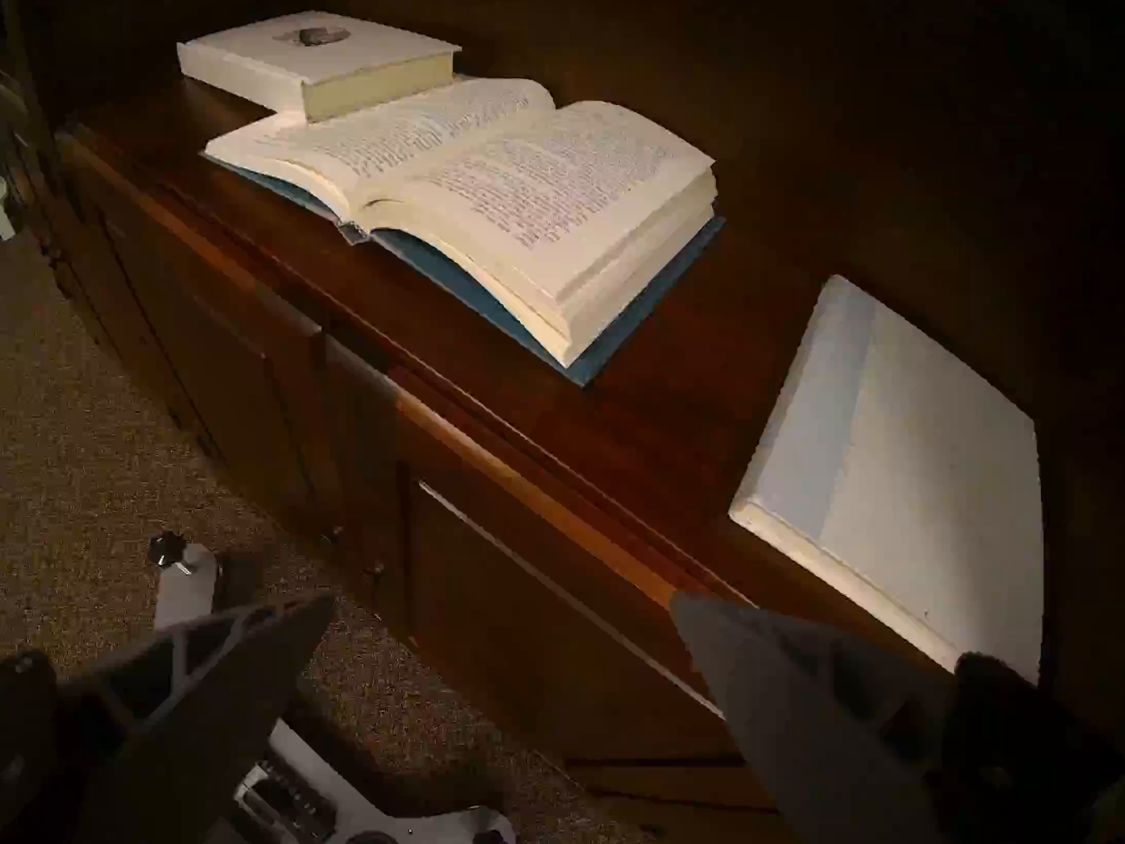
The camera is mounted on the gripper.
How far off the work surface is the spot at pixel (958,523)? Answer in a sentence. Its height is 2.1 cm.
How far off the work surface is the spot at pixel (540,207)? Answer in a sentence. Its height is 4.8 cm.
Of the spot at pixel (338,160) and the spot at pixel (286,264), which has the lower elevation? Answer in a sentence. It's the spot at pixel (286,264).
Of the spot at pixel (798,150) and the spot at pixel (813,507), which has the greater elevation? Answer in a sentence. The spot at pixel (798,150) is higher.
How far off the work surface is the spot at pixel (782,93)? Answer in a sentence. Its height is 10.5 cm.
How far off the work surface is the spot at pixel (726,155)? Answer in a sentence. Its height is 4.6 cm.
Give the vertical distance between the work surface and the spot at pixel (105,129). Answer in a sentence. It's 0.0 cm up.
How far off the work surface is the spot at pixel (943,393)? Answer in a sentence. Its height is 1.9 cm.
